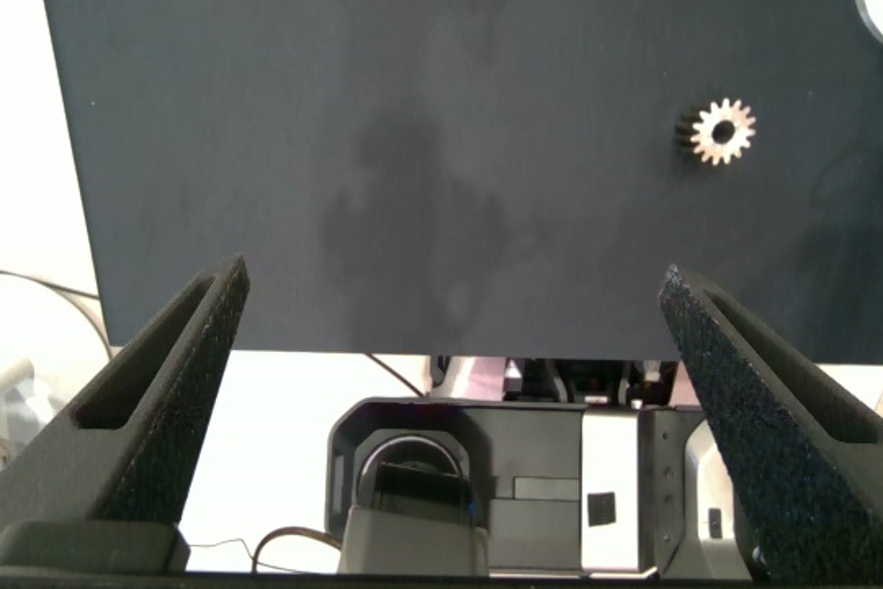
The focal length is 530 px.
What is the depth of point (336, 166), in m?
0.381
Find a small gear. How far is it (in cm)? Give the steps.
Pixel: (717, 131)
Endpoints: (707, 110), (733, 155)
Size in pixels = sqrt((733 - 707)^2 + (155 - 110)^2) = 52 px
Physical size: about 3.6 cm
Depth = focal length * physical size / size in pixels = 530 * 3.6 / 52 = 36.7 cm
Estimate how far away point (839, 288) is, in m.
0.408
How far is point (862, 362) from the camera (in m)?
0.429
